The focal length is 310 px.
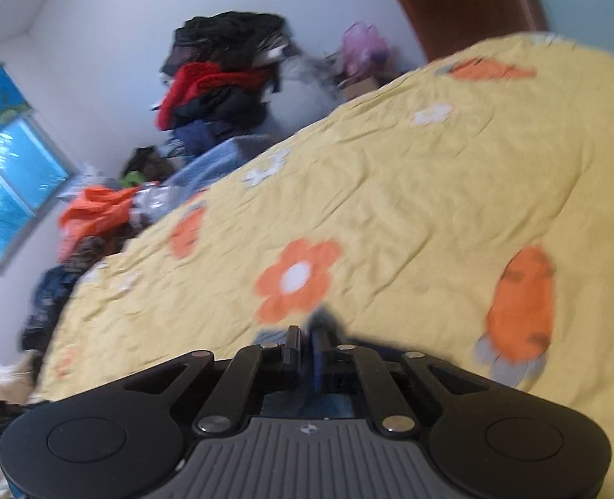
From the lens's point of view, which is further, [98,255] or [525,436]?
[98,255]

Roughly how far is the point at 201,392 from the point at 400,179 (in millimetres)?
292

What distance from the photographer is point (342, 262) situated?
276 mm

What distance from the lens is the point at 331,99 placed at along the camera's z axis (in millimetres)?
1624

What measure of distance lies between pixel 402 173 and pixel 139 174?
2.545 m

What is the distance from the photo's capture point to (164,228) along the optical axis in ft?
2.142

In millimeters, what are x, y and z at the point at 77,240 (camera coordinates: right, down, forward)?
(-779, -37, 854)

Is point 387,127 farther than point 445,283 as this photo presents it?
Yes

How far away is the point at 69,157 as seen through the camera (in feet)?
6.665

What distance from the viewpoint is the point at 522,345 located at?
0.462 ft

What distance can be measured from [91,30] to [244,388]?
9.865 ft

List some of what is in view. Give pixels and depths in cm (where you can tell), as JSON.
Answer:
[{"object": "window", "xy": [8, 179]}, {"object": "bedspread", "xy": [416, 196], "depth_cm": 28.1}, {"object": "sweater", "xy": [323, 320]}]

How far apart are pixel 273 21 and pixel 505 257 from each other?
2168 mm

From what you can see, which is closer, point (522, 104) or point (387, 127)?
point (522, 104)

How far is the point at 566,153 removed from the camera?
20.0 centimetres

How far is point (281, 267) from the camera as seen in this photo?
1.053ft

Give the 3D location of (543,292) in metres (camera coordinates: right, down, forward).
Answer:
(0.145, 0.025, 0.151)

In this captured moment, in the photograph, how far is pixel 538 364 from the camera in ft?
0.419
